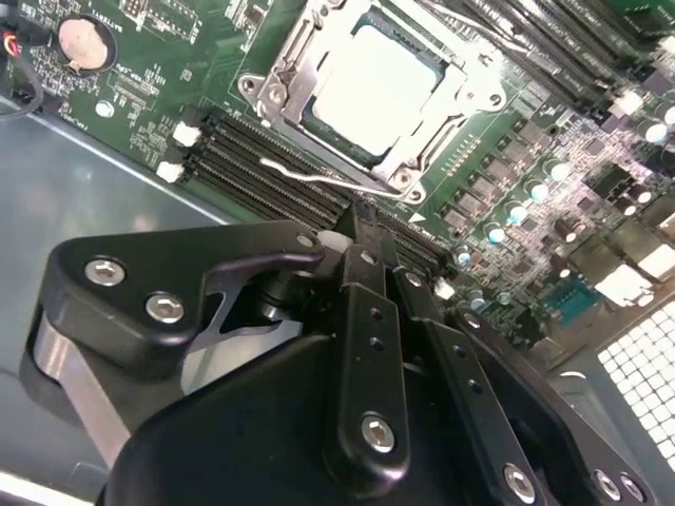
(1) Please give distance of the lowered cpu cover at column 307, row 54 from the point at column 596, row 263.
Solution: 16.9 cm
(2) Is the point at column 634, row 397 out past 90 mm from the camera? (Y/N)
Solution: Y
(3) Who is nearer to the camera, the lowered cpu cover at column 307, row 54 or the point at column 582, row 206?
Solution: the lowered cpu cover at column 307, row 54
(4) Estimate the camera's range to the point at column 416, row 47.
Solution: 17.1 cm
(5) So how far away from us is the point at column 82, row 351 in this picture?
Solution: 6.7 cm
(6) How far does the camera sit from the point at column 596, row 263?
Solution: 20.5 cm
